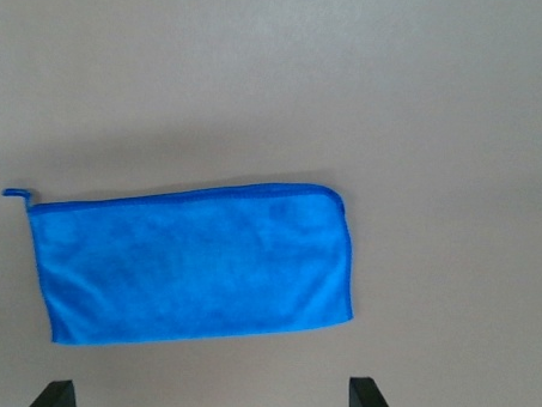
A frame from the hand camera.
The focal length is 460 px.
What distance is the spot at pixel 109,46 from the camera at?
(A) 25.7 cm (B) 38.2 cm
B
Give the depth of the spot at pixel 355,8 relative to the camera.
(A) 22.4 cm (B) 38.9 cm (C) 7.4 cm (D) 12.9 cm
B
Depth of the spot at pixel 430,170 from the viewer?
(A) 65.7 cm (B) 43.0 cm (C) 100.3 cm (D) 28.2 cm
B
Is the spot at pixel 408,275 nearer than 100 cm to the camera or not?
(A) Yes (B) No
A
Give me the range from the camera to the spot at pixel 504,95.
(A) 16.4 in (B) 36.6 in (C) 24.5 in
A
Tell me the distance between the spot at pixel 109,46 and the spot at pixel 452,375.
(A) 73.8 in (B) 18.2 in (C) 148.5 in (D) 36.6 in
B
